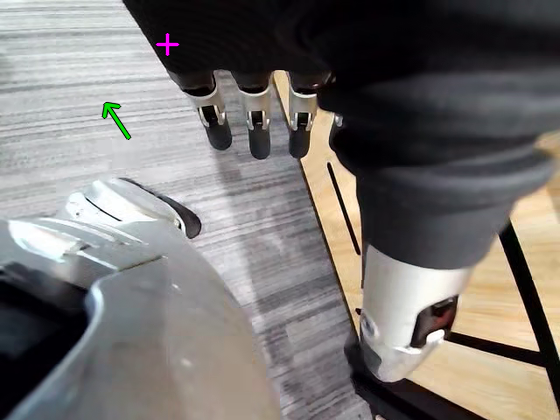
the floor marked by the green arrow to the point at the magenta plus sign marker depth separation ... 50 cm
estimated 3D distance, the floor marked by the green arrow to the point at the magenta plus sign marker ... 65 cm
